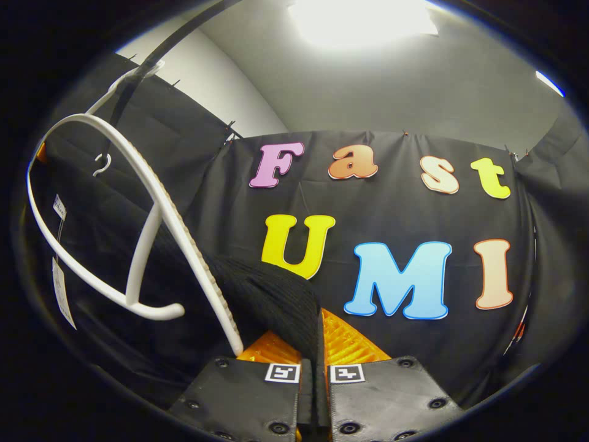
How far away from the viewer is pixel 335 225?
2.370 feet

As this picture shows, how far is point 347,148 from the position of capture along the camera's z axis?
0.88 m

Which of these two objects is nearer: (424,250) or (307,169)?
(424,250)

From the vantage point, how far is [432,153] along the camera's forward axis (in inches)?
27.40

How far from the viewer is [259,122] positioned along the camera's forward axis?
2.21m

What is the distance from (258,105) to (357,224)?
2.42 m

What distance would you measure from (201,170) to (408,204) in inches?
42.89

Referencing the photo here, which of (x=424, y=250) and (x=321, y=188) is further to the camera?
(x=321, y=188)

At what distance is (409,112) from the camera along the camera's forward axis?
65.20 inches

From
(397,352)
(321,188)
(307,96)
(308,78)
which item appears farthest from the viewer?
(307,96)

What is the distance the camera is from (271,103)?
228.6 centimetres

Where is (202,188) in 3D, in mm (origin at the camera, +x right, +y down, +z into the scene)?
(-512, -206, 996)

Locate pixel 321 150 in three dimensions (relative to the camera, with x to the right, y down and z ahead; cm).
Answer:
(13.1, -40.8, 93.1)

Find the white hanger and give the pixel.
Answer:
[132,246]

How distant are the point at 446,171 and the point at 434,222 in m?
0.30

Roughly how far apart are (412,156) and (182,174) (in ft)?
3.97

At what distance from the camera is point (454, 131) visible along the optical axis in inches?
60.87

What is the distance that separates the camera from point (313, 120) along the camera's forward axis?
7.853 ft
